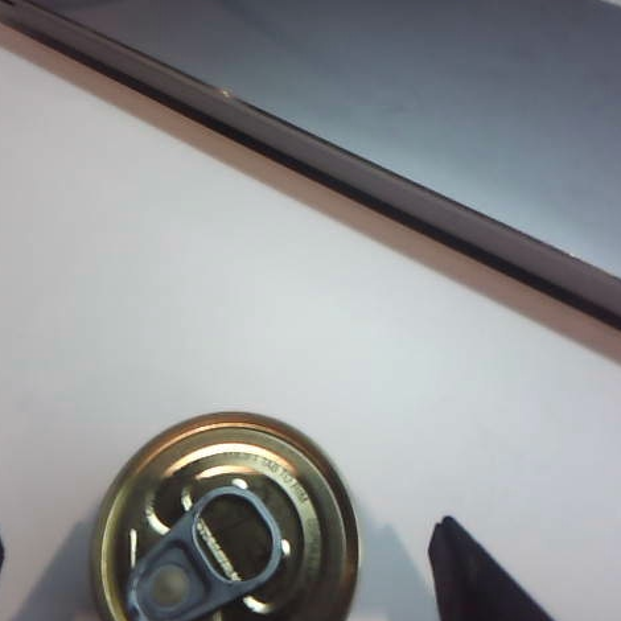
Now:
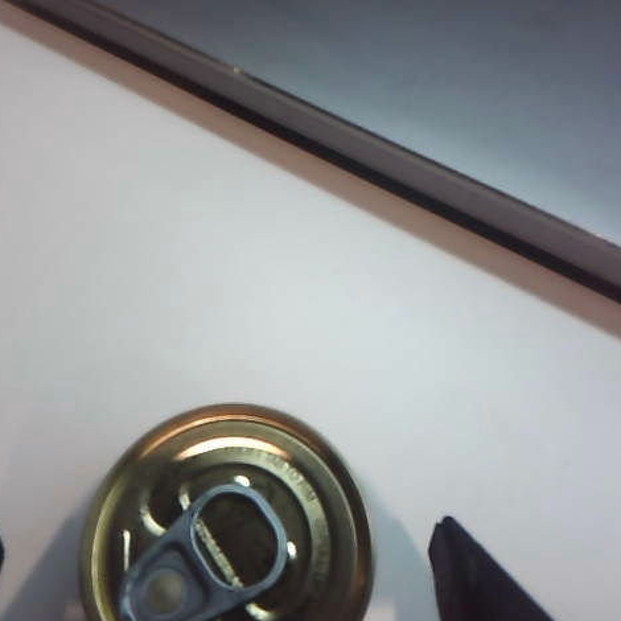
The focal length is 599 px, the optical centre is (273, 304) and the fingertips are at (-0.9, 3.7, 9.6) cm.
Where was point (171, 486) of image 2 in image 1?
[174, 489]
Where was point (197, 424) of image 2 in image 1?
[198, 431]
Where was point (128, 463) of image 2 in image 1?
[134, 467]
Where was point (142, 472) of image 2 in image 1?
[147, 476]
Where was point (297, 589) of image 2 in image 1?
[291, 583]
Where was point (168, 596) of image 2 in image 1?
[172, 590]
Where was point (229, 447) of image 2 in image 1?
[227, 452]
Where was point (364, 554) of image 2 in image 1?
[352, 549]
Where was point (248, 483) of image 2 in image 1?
[245, 485]
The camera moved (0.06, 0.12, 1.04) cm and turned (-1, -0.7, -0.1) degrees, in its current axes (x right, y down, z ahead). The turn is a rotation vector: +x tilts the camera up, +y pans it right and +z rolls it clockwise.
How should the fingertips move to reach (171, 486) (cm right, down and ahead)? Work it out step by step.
Same point in image 1: (174, 489)
Lens distortion: small
Without the rotation = (174, 489) rotated by (1, 0.7, 0.1) degrees = (182, 477)
Parallax in x = 182 - 171 = 11 px
Pixels from centre = 182 - 273 = -91 px
Depth = (focal length × move right - pixels from centre × move ahead) / parallax = (599 × 0.06 - (-91) × 1.04) / 11 = (35.94 - (-94.64)) / 11 = 130.58 / 11 = 11.9 cm
Right of the camera = (x - centre x) × depth / focal length = (171 - 273) × 11.9 / 599 = -2.0 cm
Down from the camera = (y - centre y) × depth / focal length = (486 - 304) × 11.9 / 599 = 3.6 cm
From the fingertips = (right, down, depth) - fingertips = (-2.0, 3.6, 11.9) - (-0.9, 3.7, 9.6) = (-1.1, -0.1, 2.3) cm
Would closing now pinch that exact spot? no
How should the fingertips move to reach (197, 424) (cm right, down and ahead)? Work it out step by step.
Same point in image 1: (198, 431)
Lens distortion: small
Without the rotation = (198, 431) rotated by (1, 0.7, 0.1) degrees = (205, 420)
Parallax in x = 205 - 197 = 8 px, too small to triangulate
Depth ≈ 12.6 cm
Right of the camera = (x - centre x) × depth / focal length = (197 - 273) × 12.6 / 599 = -1.6 cm
Down from the camera = (y - centre y) × depth / focal length = (424 - 304) × 12.6 / 599 = 2.5 cm
From the fingertips = (right, down, depth) - fingertips = (-1.6, 2.5, 12.6) - (-0.9, 3.7, 9.6) = (-0.7, -1.2, 3.0) cm
Would closing now pinch that exact spot? no
